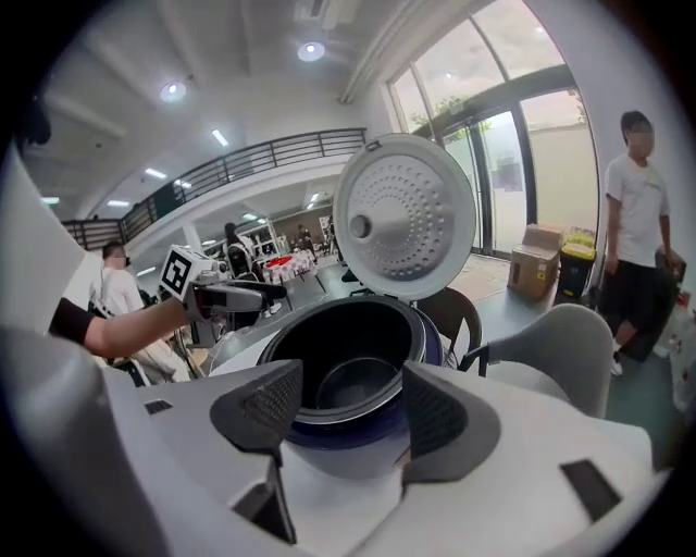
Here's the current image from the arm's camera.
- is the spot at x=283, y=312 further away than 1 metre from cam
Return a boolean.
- true
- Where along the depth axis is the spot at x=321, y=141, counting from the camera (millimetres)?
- 3810 millimetres
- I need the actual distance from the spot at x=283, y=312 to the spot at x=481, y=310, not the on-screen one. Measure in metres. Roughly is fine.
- 2.83 metres
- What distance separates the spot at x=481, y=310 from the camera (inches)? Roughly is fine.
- 58 inches
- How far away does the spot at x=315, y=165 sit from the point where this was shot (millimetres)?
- 3764 millimetres
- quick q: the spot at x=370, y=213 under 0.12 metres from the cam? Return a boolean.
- false
